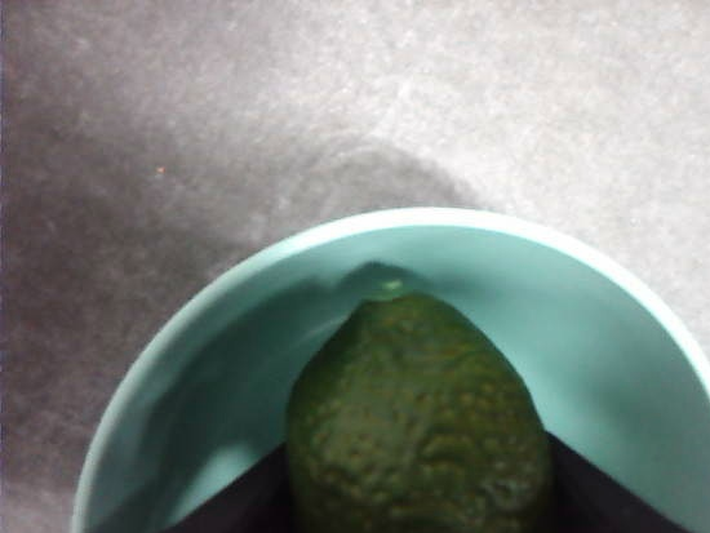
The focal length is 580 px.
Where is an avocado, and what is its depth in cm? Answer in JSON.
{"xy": [420, 457], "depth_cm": 8.8}
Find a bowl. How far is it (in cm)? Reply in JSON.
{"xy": [624, 386], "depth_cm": 13.0}
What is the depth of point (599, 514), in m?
0.088
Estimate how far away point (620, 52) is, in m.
0.167
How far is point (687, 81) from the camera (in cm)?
17.0
